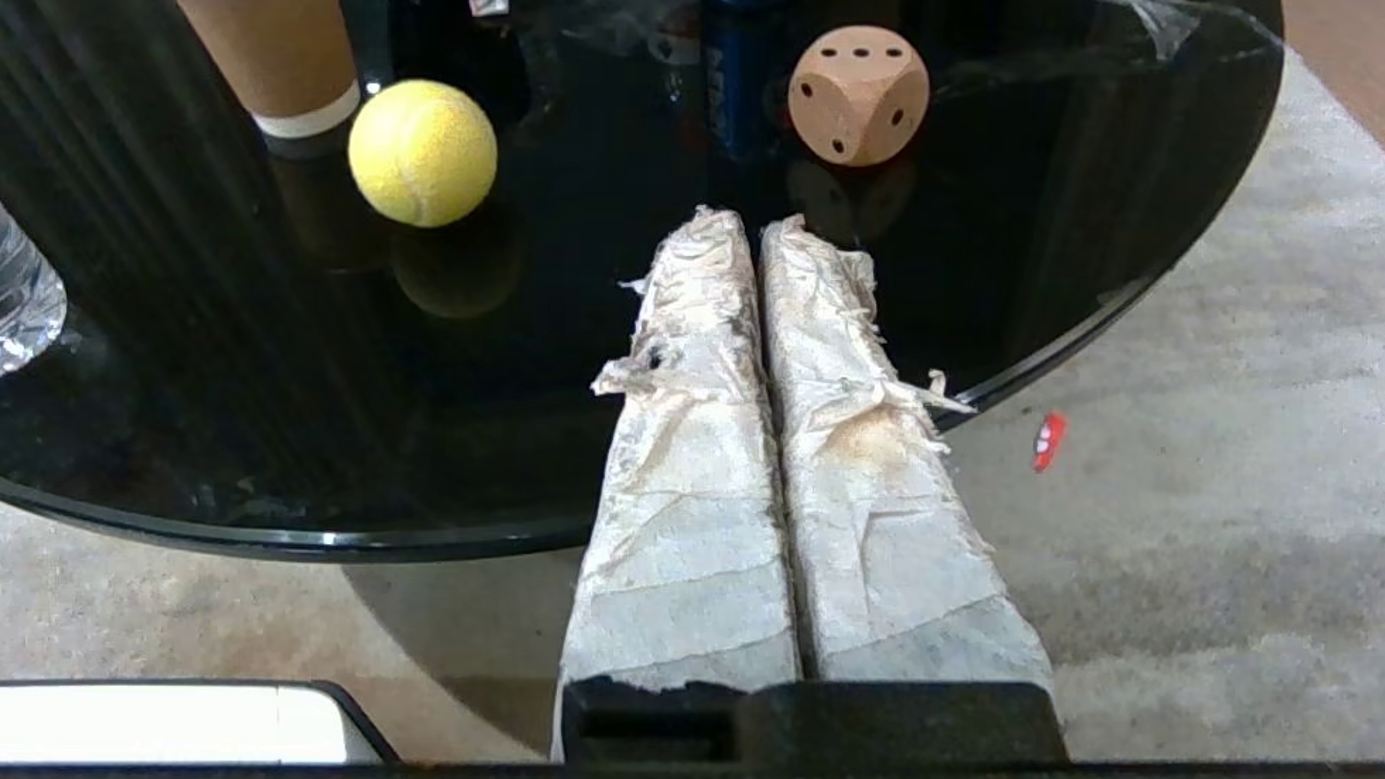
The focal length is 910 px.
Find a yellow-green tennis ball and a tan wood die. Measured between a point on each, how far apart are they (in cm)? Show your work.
Yellow-green tennis ball: at (424, 153), depth ~ 39.6 cm
Tan wood die: at (857, 95), depth ~ 41.5 cm
Difference across the image ~ 19.5 cm
Depth difference = 41.5 - 39.6 = 1.9 cm
Straight-line distance = sqrt(difference across the image**2 + depth difference**2) = sqrt(19.5**2 + 1.9**2) = 19.6 cm
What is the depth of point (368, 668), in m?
0.74
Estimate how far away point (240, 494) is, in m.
0.35
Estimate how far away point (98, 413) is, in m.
0.38
